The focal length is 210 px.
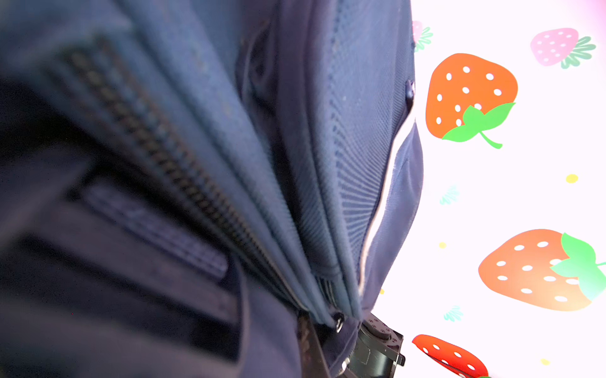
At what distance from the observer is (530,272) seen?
1.522 feet

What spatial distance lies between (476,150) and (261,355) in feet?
2.033

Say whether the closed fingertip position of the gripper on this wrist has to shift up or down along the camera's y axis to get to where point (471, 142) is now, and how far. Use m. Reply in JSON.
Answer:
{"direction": "up", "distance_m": 0.172}

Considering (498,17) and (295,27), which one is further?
(498,17)

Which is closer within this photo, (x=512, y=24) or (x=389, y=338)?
(x=389, y=338)

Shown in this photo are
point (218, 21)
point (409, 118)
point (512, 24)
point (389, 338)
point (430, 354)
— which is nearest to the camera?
point (218, 21)

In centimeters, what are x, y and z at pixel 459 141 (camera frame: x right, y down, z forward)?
(39.3, -12.6, 50.2)

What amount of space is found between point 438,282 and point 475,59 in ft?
1.667

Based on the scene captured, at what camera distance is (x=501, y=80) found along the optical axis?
1.490 ft

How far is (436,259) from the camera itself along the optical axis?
0.554 meters

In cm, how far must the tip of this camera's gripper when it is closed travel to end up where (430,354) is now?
72.4

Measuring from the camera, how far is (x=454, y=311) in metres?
0.549

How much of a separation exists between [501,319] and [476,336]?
7.1 centimetres

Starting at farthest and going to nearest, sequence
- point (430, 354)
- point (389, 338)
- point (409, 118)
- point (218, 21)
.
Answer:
point (430, 354), point (389, 338), point (409, 118), point (218, 21)

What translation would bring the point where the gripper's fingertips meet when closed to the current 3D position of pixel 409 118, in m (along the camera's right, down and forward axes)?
(0.088, -0.107, 0.065)

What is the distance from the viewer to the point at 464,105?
1.607ft

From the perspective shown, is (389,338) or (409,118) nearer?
(409,118)

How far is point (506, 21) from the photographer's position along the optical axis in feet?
1.448

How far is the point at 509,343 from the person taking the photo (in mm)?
497

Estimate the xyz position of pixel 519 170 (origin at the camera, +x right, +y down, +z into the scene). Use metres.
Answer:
(0.484, -0.055, 0.454)

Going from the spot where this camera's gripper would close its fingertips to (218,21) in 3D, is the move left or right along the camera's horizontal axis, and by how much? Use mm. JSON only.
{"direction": "left", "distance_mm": 17}

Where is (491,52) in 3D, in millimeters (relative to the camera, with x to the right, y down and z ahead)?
(426, -294, 458)

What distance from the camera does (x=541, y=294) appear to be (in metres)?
0.458

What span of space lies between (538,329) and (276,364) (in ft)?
2.348

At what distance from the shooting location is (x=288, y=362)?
0.073m

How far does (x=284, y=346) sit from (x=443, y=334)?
703mm

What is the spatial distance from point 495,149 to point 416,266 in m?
0.322
